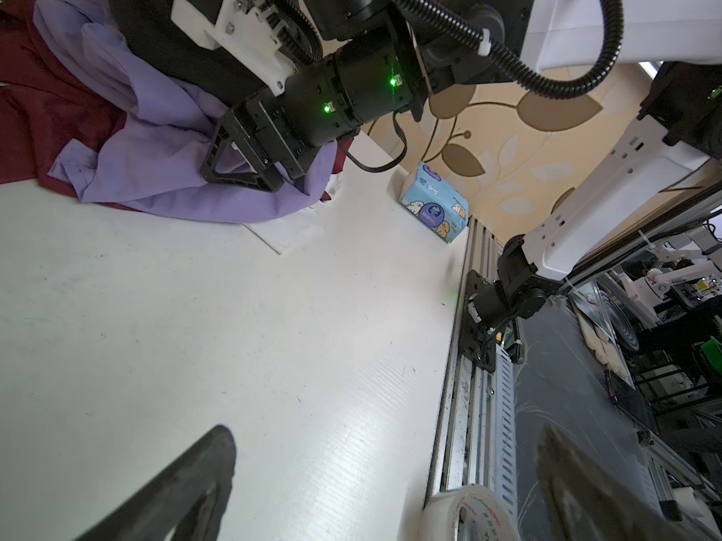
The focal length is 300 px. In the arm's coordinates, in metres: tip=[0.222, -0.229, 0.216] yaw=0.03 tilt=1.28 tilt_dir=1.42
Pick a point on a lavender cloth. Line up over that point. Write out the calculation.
Lavender cloth: pixel (142, 171)
Where the gripper would land: (235, 522)
Offset right in the picture ≈ -0.171 m
Offset up in the picture ≈ 0.236 m
Picture right, in the arm's axes = (cos(yaw), sin(yaw)) = (cos(0.03), sin(0.03)) = (1.000, 0.030)
Picture up, in the arm's axes = (-sin(yaw), cos(yaw)) = (-0.030, 1.000)
Move = offset right × picture right + offset up × picture up = -0.171 × (1.000, 0.030) + 0.236 × (-0.030, 1.000) = (-0.178, 0.231) m
New position = tip + move = (0.222, -0.229) + (-0.178, 0.231) = (0.044, 0.002) m
Length of the move = √((-0.178)² + 0.231²) = 0.292 m
Lined up already (within 0.02 m)? 0.292 ≥ 0.02, so no
